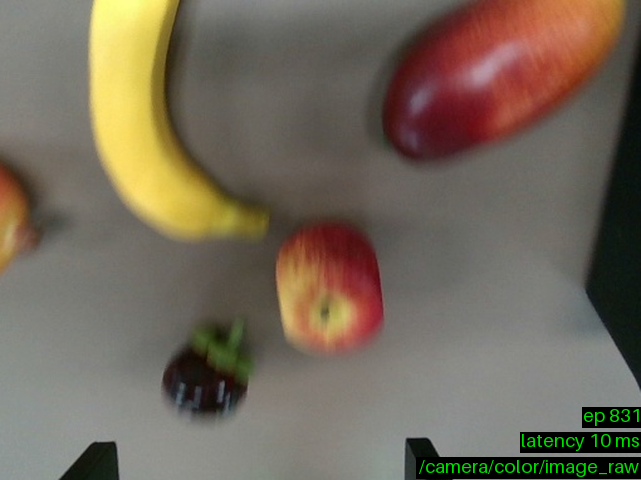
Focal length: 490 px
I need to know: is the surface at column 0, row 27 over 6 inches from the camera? Yes
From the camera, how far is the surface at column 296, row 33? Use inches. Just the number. 10.2
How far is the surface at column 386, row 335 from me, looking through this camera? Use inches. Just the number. 14.6
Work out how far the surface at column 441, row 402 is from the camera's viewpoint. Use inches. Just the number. 16.3
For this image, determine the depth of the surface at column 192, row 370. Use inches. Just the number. 12.8
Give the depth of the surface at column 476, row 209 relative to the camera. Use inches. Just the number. 12.5
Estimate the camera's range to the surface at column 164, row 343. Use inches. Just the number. 14.5
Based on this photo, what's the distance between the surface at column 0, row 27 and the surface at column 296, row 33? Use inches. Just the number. 6.1
